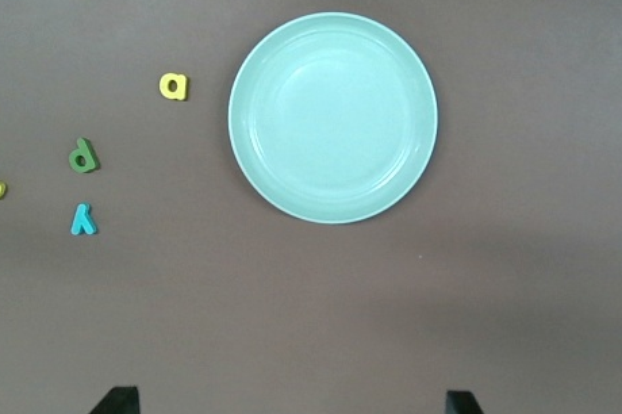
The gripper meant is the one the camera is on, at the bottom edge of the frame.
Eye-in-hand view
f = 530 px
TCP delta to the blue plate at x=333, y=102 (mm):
right by 15, then up by 125, then forward by 362
